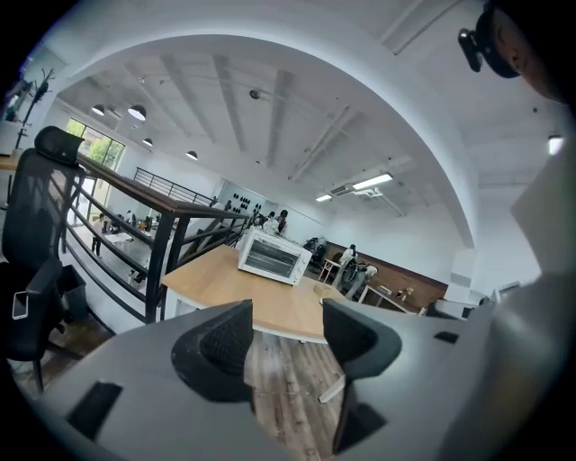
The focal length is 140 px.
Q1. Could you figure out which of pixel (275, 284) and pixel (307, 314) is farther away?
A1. pixel (275, 284)

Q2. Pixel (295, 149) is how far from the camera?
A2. 412 cm

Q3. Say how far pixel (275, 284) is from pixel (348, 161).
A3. 382 cm

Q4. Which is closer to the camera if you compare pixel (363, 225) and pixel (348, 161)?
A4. pixel (348, 161)

